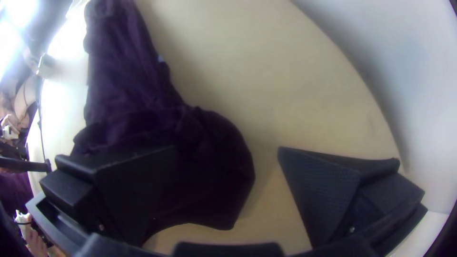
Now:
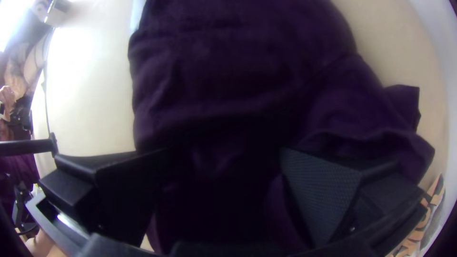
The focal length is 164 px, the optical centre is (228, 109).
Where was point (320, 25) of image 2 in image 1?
[167, 84]
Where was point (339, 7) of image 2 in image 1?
[192, 61]
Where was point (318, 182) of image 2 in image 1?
on the gripper
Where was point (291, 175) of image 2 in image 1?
on the gripper
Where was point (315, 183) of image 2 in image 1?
on the gripper
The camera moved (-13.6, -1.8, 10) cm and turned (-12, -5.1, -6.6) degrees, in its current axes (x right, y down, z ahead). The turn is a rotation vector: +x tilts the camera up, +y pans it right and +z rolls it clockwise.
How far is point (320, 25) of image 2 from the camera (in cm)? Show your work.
Same point in image 1: (167, 84)
Lens distortion: too large to triangulate
Depth by eye ≈ 10.8 cm
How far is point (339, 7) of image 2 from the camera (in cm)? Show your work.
Same point in image 1: (192, 61)
Lens distortion: too large to triangulate
Depth by eye ≈ 11.4 cm
